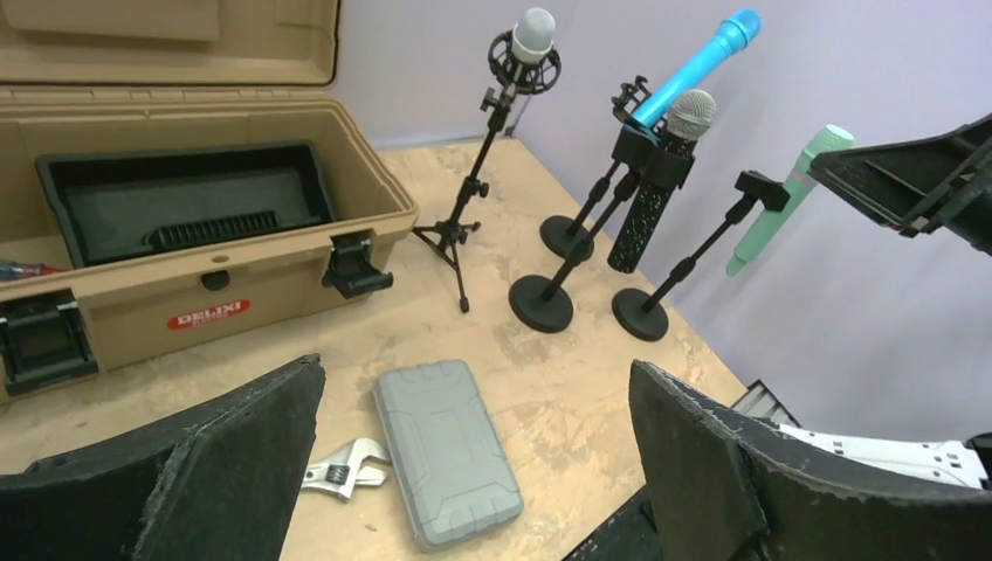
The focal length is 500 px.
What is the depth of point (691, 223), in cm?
92.1
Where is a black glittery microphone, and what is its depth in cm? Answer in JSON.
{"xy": [694, 108], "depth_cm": 53.4}
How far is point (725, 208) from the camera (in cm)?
87.0
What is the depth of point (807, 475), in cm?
6.9
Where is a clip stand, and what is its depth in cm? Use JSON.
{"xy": [639, 312], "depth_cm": 87.7}
